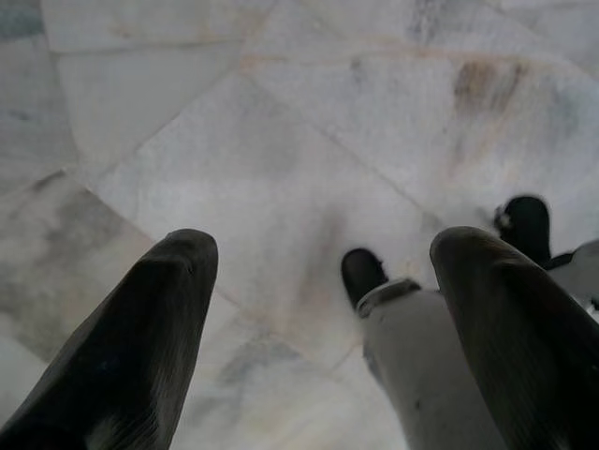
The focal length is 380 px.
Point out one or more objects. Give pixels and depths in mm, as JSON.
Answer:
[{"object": "marble floor", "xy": [281, 141], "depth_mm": 636}]

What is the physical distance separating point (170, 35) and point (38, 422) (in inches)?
27.40

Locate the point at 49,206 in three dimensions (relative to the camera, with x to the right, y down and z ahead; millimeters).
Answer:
(-450, -34, 670)

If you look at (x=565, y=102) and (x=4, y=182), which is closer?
(x=565, y=102)

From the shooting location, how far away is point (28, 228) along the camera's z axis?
0.675 meters

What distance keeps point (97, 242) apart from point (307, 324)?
1.291 feet

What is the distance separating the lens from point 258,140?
63.8cm

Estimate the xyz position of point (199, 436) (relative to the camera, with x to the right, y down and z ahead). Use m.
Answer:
(-0.182, 0.371, 0.668)

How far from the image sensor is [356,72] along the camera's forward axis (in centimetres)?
62.5

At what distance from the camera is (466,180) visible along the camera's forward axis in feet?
2.051

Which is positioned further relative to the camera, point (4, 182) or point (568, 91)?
point (4, 182)

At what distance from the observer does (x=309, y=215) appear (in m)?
0.639

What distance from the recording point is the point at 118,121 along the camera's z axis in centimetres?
65.3

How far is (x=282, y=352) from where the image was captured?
649 mm

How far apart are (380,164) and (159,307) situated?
59.3 centimetres

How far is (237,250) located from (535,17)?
61.5 cm

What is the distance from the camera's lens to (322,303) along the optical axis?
64.2 centimetres
